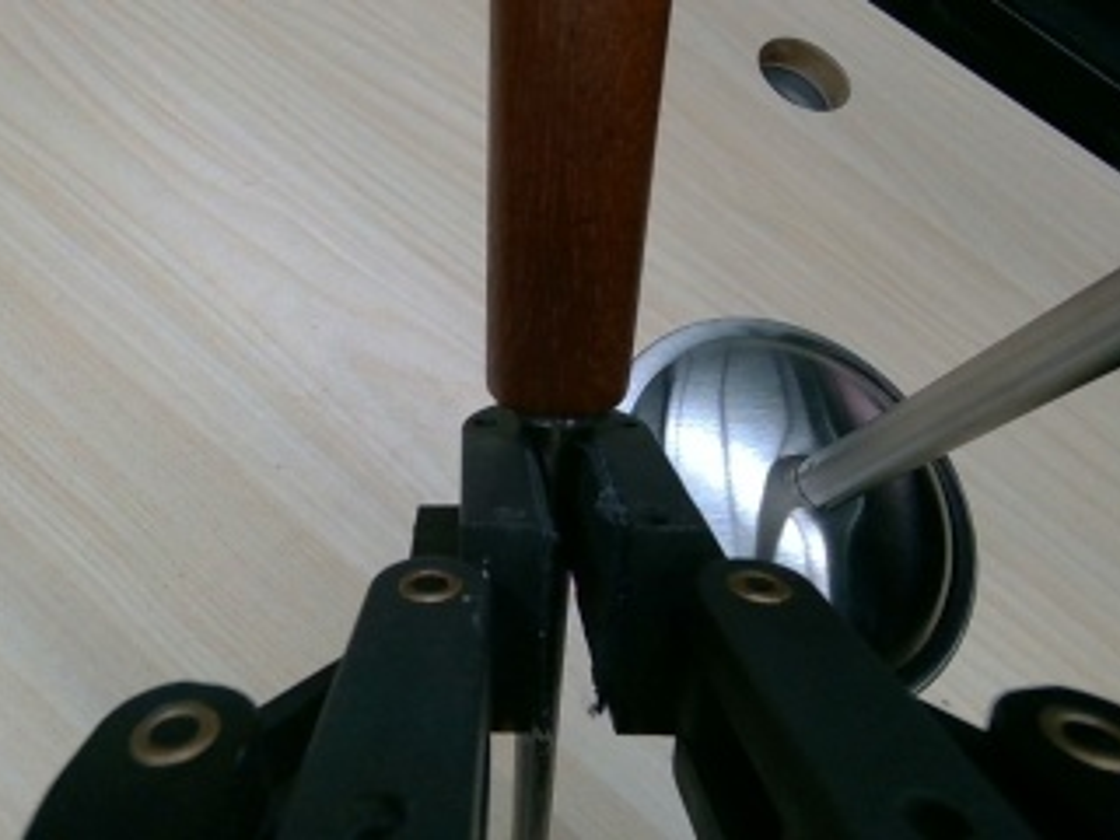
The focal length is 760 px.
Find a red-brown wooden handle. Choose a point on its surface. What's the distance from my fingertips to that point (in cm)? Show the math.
Where the fingertips would meet: at (541, 463), depth ≈ 11.2 cm
Red-brown wooden handle: at (579, 47), depth ≈ 7.9 cm
Forward = object depth - fingertip depth = 7.9 - 11.2 = -3.3 cm
Right of the fingertips ≈ 0.1 cm
Down from the fingertips ≈ -4.5 cm
Distance = √(forward² + right² + down²) = √((-3.3)² + 0.1² + (-4.5)²) = 5.6 cm
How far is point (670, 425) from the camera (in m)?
0.275
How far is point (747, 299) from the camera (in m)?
0.309
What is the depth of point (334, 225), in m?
0.284
